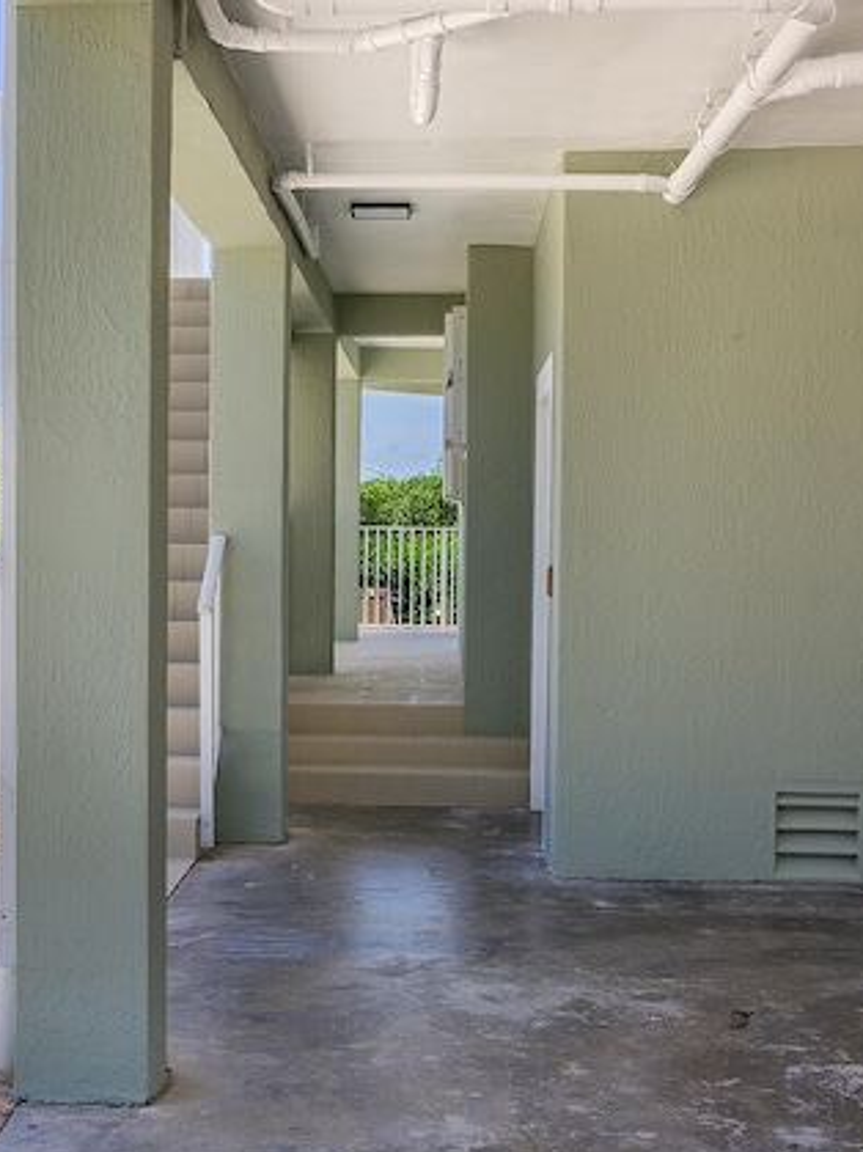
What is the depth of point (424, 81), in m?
4.689
